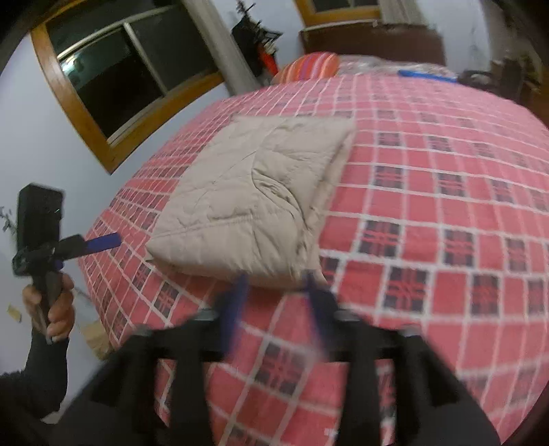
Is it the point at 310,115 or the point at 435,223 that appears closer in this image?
the point at 435,223

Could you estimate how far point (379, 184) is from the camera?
24.4 centimetres

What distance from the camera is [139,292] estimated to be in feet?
0.951

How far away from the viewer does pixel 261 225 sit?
0.188 metres

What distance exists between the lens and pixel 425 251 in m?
0.172

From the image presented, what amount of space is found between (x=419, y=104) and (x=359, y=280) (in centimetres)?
46.0

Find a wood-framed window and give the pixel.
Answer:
(120, 79)

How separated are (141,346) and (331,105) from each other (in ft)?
1.817

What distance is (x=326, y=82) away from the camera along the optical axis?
1.955 ft

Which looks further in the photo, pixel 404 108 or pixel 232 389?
pixel 404 108

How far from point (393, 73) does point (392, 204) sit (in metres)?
1.944

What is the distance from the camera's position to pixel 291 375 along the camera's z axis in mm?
156

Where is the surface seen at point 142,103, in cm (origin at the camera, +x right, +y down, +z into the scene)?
(-107.8, -99.2, 124.3)

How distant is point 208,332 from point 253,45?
8.704 ft

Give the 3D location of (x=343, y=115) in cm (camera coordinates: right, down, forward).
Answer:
(14.6, -23.9, 39.7)

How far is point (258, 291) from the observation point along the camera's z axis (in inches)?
8.70

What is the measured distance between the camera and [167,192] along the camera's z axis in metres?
0.449

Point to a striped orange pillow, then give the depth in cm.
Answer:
(308, 67), 118.4 cm

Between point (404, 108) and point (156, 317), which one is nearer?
point (156, 317)
